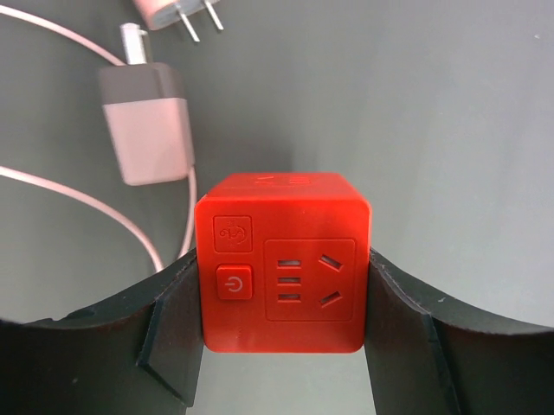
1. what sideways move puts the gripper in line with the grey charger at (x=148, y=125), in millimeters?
Close to 51 mm left.
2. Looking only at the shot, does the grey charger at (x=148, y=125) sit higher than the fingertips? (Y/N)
Y.
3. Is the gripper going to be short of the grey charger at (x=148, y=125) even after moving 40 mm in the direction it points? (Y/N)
N
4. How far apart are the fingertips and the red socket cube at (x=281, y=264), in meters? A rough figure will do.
Close to 0.04 m.
